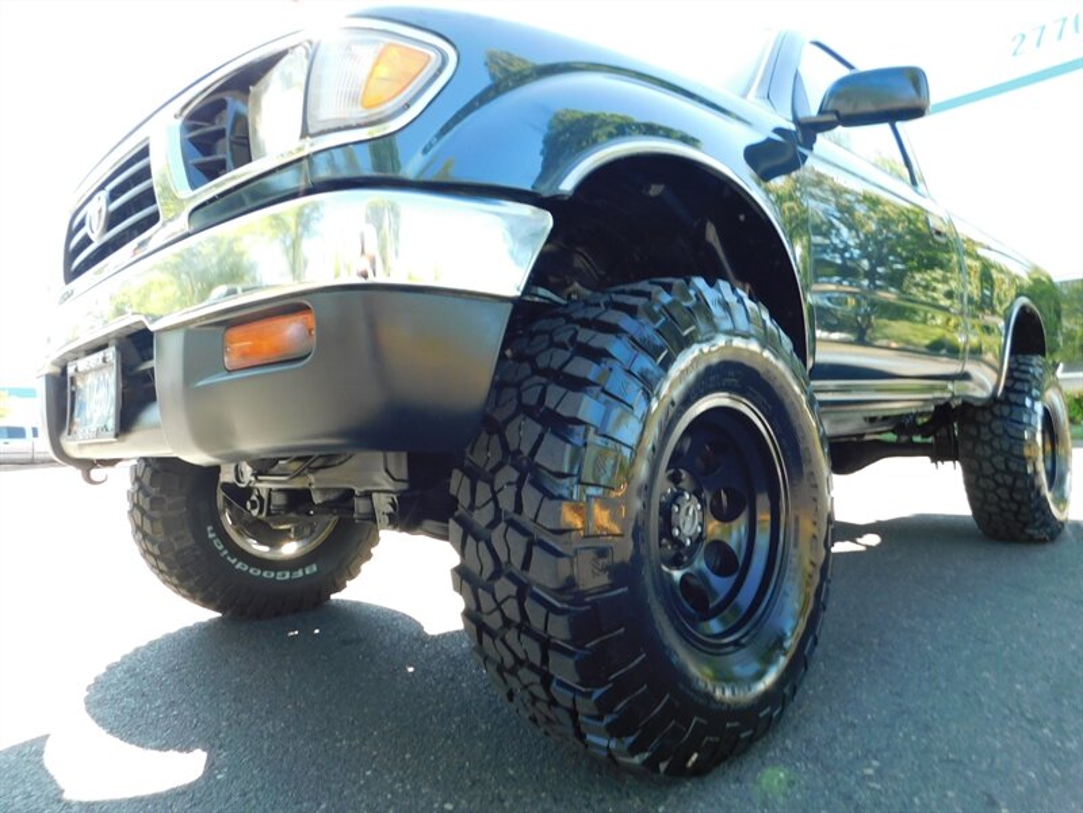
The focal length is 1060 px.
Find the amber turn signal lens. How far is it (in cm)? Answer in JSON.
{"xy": [270, 340], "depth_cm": 163.5}
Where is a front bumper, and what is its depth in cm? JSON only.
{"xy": [360, 300], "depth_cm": 155.1}
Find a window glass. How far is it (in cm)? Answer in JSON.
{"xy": [845, 137], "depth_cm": 307.8}
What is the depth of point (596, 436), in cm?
169.9
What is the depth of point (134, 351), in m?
1.97
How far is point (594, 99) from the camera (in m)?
1.87
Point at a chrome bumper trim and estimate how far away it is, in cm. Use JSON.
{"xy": [312, 259], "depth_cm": 156.1}
